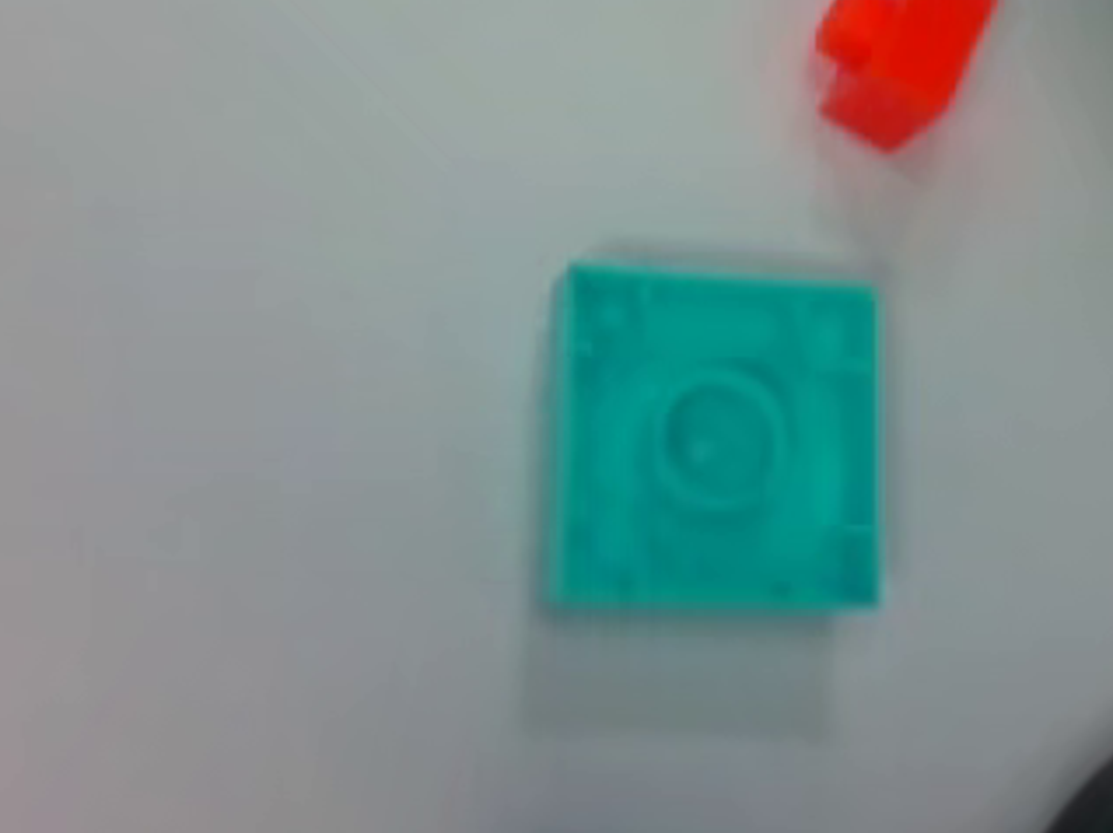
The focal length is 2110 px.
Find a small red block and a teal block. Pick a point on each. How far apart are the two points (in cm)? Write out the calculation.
Small red block: at (901, 43), depth: about 21.8 cm
Teal block: at (715, 439), depth: about 20.8 cm
Difference in the image plane: about 4.4 cm
Depth difference = 21.8 - 20.8 = 1.0 cm
Distance = sqrt(difference in the image plane^2 + depth difference^2) = sqrt(4.4^2 + 1.0^2) = 4.5 cm
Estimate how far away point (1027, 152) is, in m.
0.23
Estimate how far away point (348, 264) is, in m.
0.21
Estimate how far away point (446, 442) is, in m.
0.21
